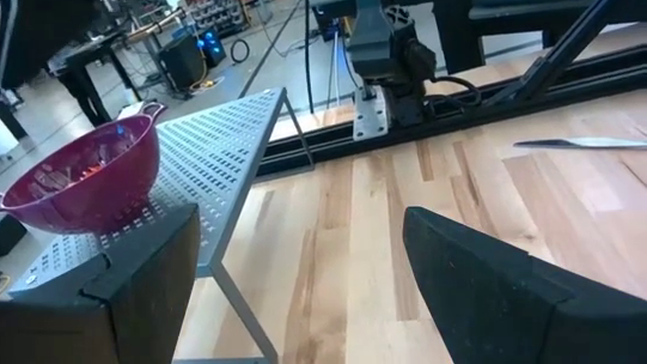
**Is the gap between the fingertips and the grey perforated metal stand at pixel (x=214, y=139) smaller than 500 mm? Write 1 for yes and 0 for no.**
1

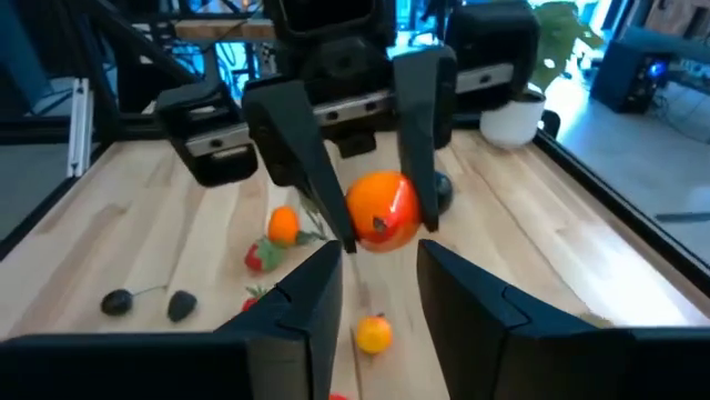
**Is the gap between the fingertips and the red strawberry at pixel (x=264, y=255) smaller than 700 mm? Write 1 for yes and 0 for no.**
1

